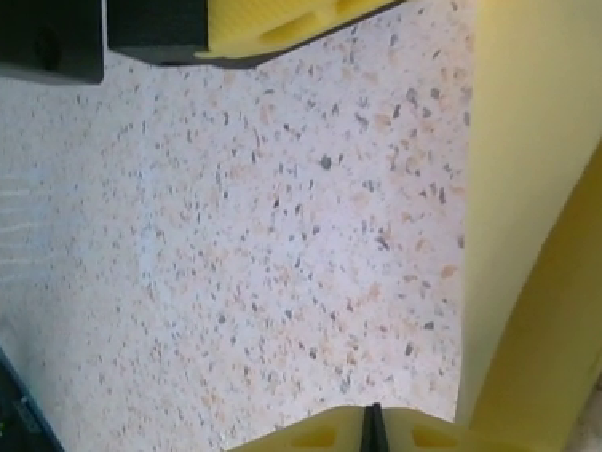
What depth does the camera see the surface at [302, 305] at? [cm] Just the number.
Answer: 15.4
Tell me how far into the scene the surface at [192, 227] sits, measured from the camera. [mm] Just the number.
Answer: 200
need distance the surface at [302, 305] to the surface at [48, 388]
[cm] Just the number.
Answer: 27.8
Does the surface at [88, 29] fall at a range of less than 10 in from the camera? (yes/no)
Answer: yes
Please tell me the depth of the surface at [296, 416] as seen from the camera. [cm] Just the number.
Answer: 16.2
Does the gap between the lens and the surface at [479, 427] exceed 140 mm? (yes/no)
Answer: no
